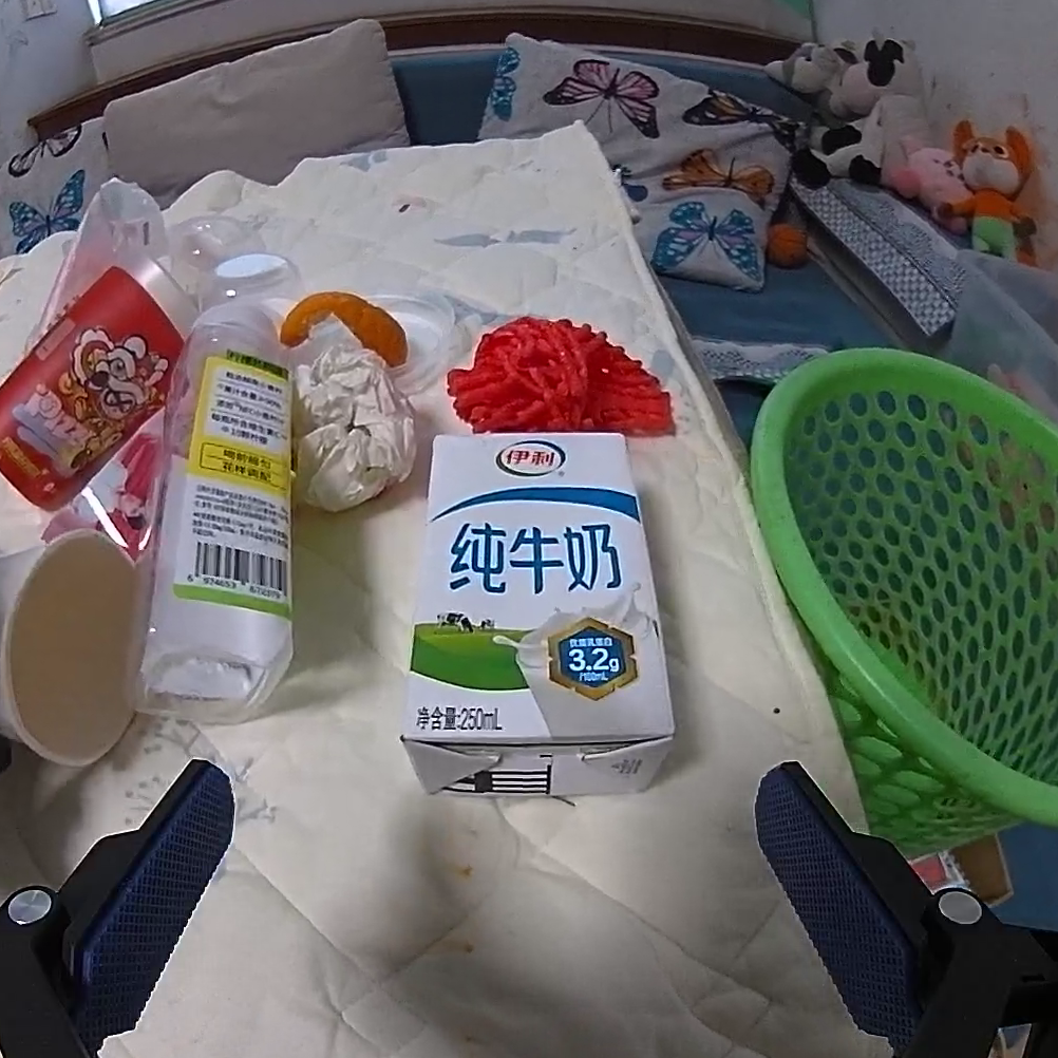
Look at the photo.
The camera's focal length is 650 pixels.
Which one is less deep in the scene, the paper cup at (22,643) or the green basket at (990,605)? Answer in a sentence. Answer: Of the two, the paper cup at (22,643) and the green basket at (990,605), the one nearest the camera is the paper cup.
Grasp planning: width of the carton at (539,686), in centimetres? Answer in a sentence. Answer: The real-world width of the carton at (539,686) is close to 6.2 centimetres.
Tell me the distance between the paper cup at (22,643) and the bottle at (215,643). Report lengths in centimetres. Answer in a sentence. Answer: The estimated distance from the bottle at (215,643) to the paper cup at (22,643) is 6.1 centimetres.
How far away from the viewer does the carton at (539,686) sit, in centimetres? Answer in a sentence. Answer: The carton at (539,686) has a depth from the camera of 15.1 centimetres.
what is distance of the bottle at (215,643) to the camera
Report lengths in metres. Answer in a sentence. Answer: In camera coordinates, the bottle at (215,643) has a depth of 0.157 metres.
